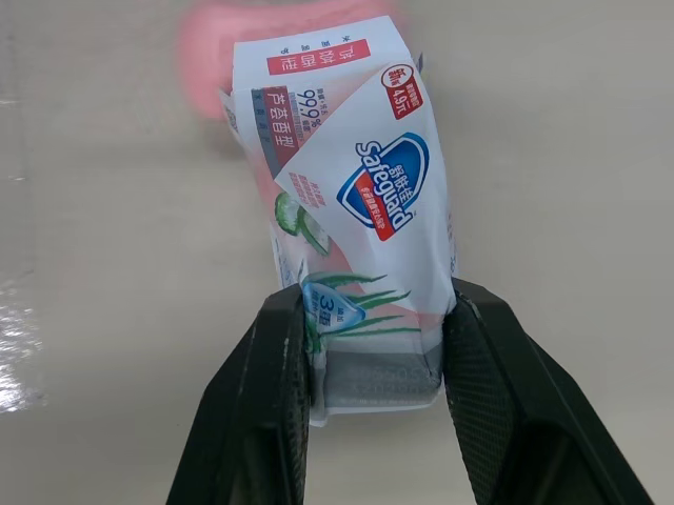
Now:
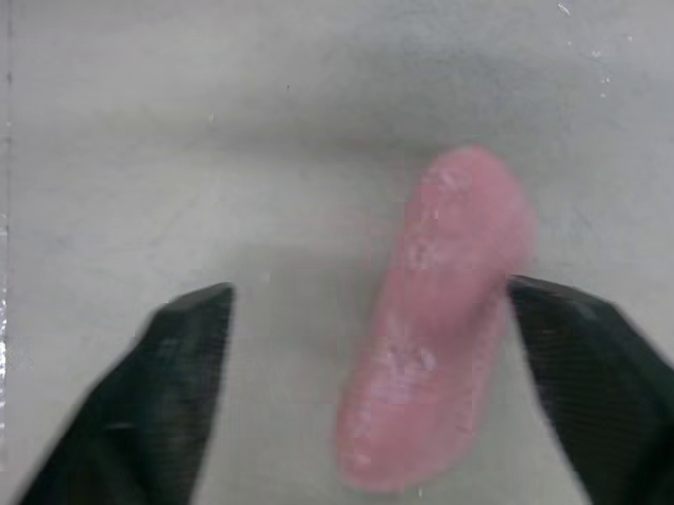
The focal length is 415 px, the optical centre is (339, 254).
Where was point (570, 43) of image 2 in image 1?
out of view
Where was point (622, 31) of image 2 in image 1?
out of view
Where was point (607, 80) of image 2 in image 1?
out of view
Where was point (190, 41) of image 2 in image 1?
out of view
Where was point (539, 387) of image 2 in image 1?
on the gripper
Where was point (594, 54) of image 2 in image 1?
out of view
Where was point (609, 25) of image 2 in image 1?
out of view
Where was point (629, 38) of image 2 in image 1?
out of view
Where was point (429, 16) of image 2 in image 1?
out of view
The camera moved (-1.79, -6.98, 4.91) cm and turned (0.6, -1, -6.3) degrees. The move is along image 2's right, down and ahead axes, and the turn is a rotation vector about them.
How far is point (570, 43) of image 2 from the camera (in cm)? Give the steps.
Match in image 1: out of view, so can't triangulate
Depth ≈ 12.6 cm
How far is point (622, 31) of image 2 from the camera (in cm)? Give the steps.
Match in image 1: out of view, so can't triangulate
Depth ≈ 12.7 cm
